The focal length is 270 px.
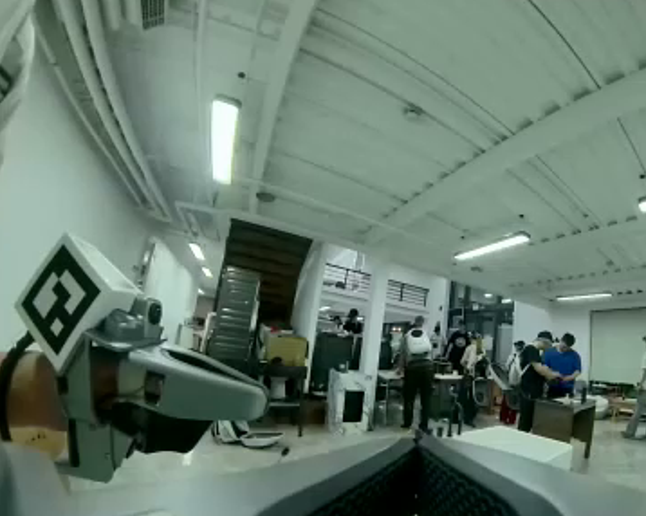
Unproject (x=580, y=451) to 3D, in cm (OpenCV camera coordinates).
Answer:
(297.8, 238.5, 177.3)

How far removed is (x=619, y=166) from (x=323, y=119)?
2.504m

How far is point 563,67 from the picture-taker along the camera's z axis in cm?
103.8

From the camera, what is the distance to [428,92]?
1651 mm

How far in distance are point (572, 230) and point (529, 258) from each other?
3.656 feet

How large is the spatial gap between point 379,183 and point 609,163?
218.7 centimetres

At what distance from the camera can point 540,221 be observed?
2.522 metres

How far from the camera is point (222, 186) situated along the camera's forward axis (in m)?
3.529

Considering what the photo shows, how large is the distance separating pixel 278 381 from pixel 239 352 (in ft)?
2.148

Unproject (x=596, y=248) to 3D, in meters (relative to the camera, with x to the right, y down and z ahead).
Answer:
(3.669, -0.300, 2.521)

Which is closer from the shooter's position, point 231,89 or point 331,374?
point 231,89

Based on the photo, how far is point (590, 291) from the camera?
325.2 centimetres

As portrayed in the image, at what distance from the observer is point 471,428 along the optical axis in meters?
3.124

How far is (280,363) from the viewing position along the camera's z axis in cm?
318.9

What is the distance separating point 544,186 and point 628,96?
4.250ft

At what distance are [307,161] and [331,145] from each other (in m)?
0.389

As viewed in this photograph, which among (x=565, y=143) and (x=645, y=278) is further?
(x=645, y=278)

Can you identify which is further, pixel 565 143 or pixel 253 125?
pixel 253 125

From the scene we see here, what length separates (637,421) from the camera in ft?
5.557

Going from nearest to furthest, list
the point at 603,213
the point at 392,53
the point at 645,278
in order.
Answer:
the point at 392,53
the point at 603,213
the point at 645,278

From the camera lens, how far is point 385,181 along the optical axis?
109.98 inches

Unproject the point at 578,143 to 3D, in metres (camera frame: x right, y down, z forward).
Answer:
(1.814, -0.989, 1.418)

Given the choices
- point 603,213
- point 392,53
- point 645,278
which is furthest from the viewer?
point 645,278
